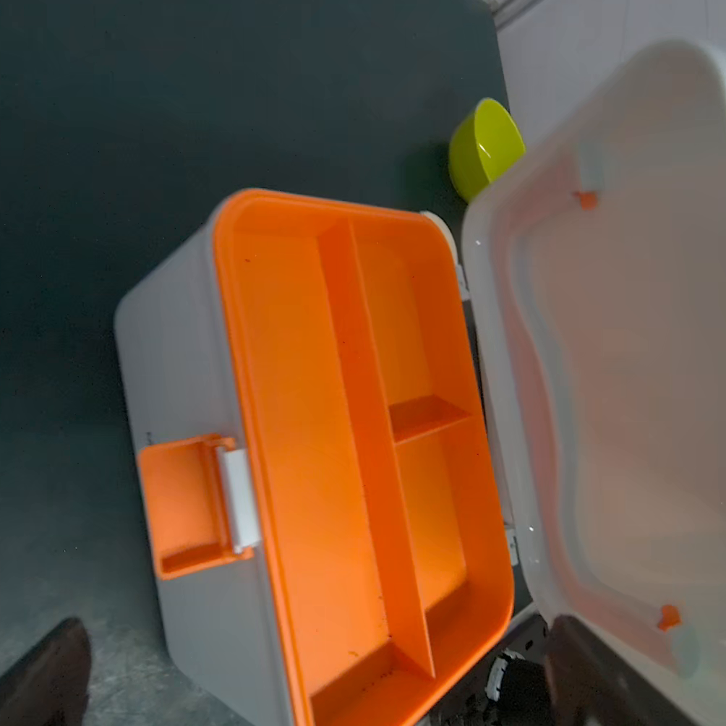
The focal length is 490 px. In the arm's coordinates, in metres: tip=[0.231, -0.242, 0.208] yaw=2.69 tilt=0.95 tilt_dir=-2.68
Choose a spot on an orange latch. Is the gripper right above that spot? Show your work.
Orange latch: at (187, 507)
Where the gripper would land: (60, 562)
Gap right in the picture: about 0.014 m
Gap up in the picture: about 0.026 m
Picture right, in the arm's axes = (cos(yaw), sin(yaw)) = (cos(2.69), sin(2.69)) = (-0.900, 0.436)
Picture up, in the arm's axes = (-sin(yaw), cos(yaw)) = (-0.436, -0.900)
Move = gap right * picture right + gap up * picture up = 0.014 * (-0.900, 0.436) + 0.026 * (-0.436, -0.900) = (-0.024, -0.017) m
Goal = tip + move = (0.231, -0.242) + (-0.024, -0.017) = (0.207, -0.259) m
Length of the move = sqrt((-0.024)^2 + (-0.017)^2) = 0.029 m
Lined up (within 0.02 m)? 0.029 >= 0.02, so no
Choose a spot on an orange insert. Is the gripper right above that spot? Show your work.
Orange insert: at (306, 409)
Where the gripper would land: (60, 562)
Gap right in the picture: about 0.071 m
Gap up in the picture: about 0.065 m
Picture right, in the arm's axes = (cos(yaw), sin(yaw)) = (cos(2.69), sin(2.69)) = (-0.900, 0.436)
Picture up, in the arm's axes = (-sin(yaw), cos(yaw)) = (-0.436, -0.900)
Move = gap right * picture right + gap up * picture up = 0.071 * (-0.900, 0.436) + 0.065 * (-0.436, -0.900) = (-0.092, -0.028) m
Goal = tip + move = (0.231, -0.242) + (-0.092, -0.028) = (0.139, -0.270) m
Length of the move = sqrt((-0.092)^2 + (-0.028)^2) = 0.096 m
Lined up (within 0.02 m)? 0.096 >= 0.02, so no
